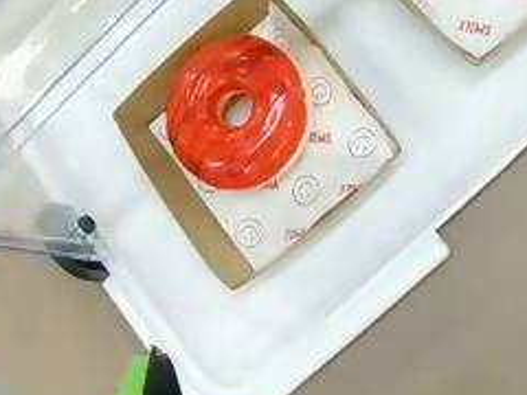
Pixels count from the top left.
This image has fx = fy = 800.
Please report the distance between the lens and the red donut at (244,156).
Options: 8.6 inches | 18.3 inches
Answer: 18.3 inches
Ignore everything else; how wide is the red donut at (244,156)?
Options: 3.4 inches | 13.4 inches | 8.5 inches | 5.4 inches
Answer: 3.4 inches
